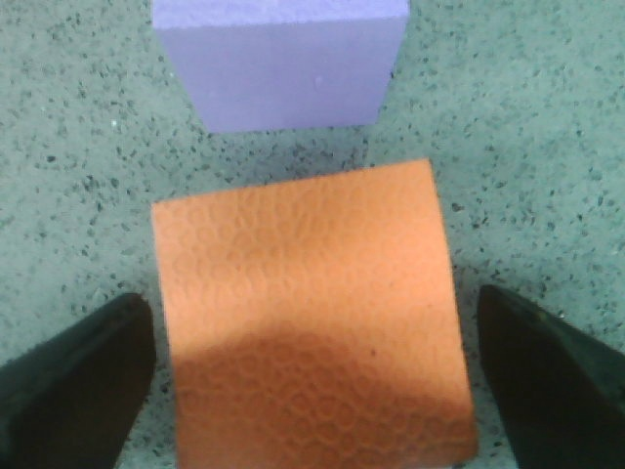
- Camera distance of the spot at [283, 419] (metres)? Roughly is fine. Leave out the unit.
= 0.09
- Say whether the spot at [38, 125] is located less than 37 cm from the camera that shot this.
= Yes
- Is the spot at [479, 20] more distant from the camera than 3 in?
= Yes
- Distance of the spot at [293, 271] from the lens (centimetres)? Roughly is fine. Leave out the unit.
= 10
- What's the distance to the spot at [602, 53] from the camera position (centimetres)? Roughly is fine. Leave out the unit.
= 18
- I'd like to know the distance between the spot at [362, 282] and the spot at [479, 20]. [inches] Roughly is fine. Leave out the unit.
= 5
